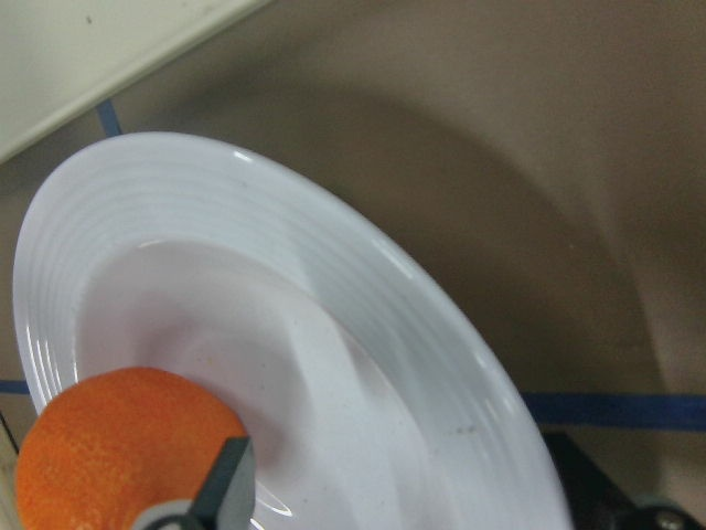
[request] depth of the point at column 439, row 275
[reply] 137 millimetres
[request] Could you tell me how far apart the point at column 463, row 208 and the point at column 632, row 193 really are?
[reply] 37 millimetres
[request] Quick one: depth of the point at column 97, row 395?
[reply] 164 millimetres
[request] how far away is the point at column 463, row 208 from the camera in this shot
[reply] 128 millimetres
